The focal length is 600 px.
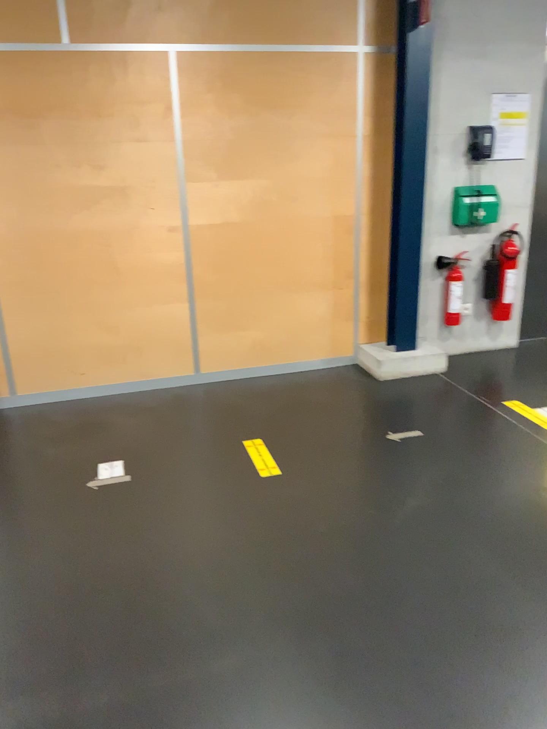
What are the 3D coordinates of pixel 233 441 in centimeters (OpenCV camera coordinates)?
(-21, 46, 327)

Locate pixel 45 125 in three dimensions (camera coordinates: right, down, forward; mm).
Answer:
(-1279, -1305, 3412)

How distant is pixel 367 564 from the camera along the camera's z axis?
227 cm

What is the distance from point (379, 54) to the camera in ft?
12.4

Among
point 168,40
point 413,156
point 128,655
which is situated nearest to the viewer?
point 128,655

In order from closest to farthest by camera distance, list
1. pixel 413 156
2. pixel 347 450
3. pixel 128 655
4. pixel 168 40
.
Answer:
pixel 128 655
pixel 347 450
pixel 168 40
pixel 413 156

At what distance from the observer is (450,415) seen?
3.50 metres

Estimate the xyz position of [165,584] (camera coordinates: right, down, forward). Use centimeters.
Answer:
(-39, 83, 219)

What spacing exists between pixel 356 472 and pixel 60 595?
4.66 ft

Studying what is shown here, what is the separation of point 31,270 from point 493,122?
3113mm

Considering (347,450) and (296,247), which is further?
(296,247)

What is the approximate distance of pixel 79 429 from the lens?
348 cm

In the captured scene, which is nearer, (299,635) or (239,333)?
(299,635)

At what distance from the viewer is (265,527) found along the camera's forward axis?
8.24 ft

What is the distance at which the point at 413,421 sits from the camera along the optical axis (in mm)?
3443

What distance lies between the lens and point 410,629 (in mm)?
1947

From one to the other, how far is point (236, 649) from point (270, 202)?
2.75 m

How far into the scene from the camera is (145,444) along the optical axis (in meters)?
3.27

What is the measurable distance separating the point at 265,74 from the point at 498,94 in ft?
5.14

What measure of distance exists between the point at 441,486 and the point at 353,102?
244 centimetres

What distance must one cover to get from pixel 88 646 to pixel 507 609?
1.37 m

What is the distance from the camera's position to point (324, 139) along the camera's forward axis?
12.6ft
